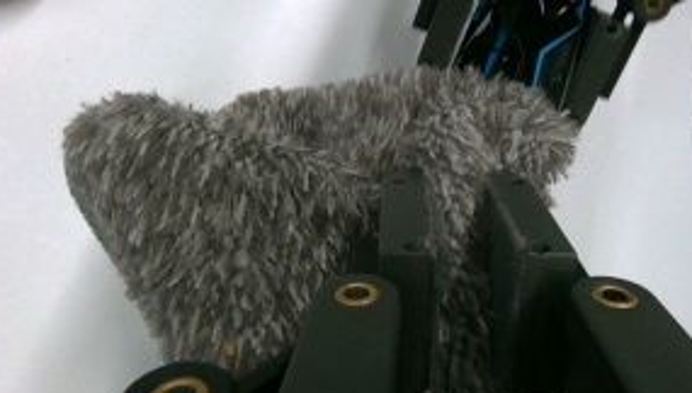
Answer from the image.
In this image, the depth of the point at (120, 389) is roughly 0.166 metres.
Between the point at (685, 229) and the point at (525, 212), the lens is nearest to the point at (525, 212).
The point at (52, 277) is more remote from the camera than the point at (557, 260) by 0.108 metres.
Judging by eye, the point at (479, 253) is 0.090 metres from the camera.
From the point at (120, 389) to the point at (479, 253) it is 0.126 metres.
The camera is separated from the point at (617, 127) by 0.204 metres.
